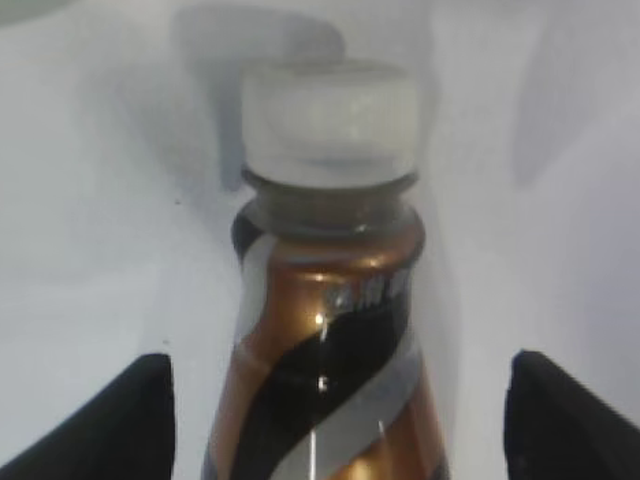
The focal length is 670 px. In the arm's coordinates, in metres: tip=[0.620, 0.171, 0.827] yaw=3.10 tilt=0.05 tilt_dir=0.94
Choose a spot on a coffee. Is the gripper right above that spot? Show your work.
Coffee: pixel (327, 436)
Where the gripper would land: (340, 401)
Offset right in the picture ≈ -0.002 m
Offset up in the picture ≈ -0.005 m
Picture right, in the arm's axes = (cos(yaw), sin(yaw)) = (cos(3.10), sin(3.10)) = (-0.999, 0.042)
Picture up, in the arm's axes = (-sin(yaw), cos(yaw)) = (-0.042, -0.999)
Move = offset right · picture right + offset up · picture up = -0.002 · (-0.999, 0.042) + (-0.005) · (-0.042, -0.999) = (0.002, 0.005) m
New position = tip + move = (0.620, 0.171) + (0.002, 0.005) = (0.622, 0.176) m
Length of the move = √(0.002² + 0.005²) = 0.005 m
Lined up (within 0.02 m)? 0.005 < 0.02, so yes
